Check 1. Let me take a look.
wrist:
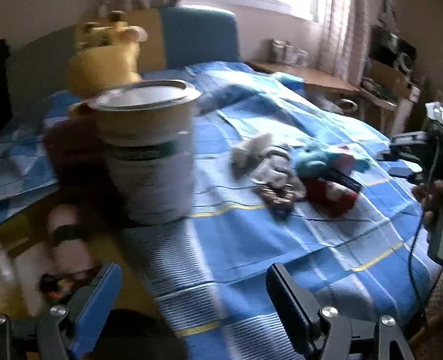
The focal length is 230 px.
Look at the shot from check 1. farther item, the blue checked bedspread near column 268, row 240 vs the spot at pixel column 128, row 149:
The blue checked bedspread near column 268, row 240
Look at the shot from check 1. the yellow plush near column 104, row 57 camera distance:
238 millimeters
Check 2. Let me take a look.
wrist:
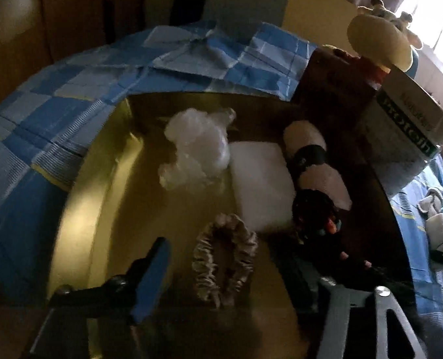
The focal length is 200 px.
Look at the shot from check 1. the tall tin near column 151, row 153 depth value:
229 millimeters
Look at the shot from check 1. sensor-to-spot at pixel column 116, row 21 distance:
251 millimeters
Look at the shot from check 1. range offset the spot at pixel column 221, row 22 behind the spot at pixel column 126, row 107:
696 millimeters
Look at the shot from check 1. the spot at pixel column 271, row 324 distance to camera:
194 millimeters
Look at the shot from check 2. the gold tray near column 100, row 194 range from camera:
165 millimeters
